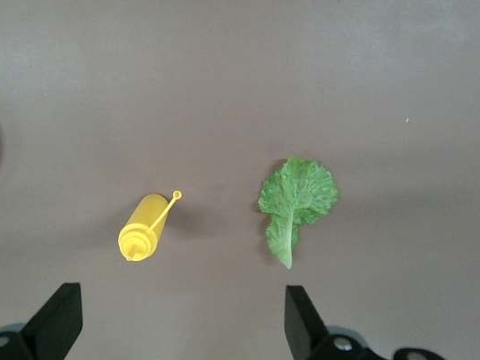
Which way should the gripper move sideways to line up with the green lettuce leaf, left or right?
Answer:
right
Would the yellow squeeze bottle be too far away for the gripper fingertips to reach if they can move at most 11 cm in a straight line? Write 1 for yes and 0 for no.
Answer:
1
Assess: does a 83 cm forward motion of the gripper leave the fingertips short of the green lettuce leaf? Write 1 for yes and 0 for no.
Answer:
0
